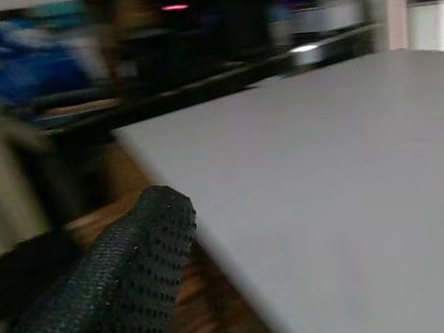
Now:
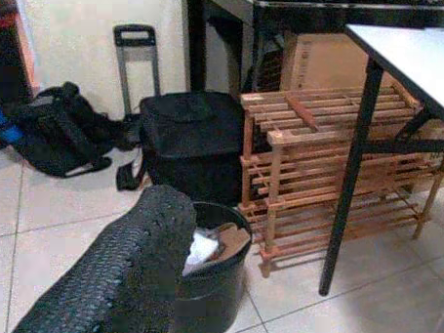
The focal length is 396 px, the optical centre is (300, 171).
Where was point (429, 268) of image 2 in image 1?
hidden
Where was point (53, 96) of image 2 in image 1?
out of view
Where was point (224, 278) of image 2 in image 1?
out of view
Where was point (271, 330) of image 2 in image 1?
out of view
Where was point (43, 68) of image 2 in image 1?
out of view
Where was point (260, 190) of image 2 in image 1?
hidden
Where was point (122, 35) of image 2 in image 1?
out of view
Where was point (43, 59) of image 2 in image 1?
out of view
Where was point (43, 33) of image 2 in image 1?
out of view
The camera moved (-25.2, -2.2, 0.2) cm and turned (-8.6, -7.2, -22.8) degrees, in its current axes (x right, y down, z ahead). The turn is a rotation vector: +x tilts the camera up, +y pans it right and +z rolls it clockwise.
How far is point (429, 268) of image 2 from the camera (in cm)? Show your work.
In image 1: hidden, so can't triangulate
Depth by eye ≈ 105.4 cm
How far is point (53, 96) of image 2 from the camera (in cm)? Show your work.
In image 1: out of view, so can't triangulate
Depth by eye ≈ 121.9 cm
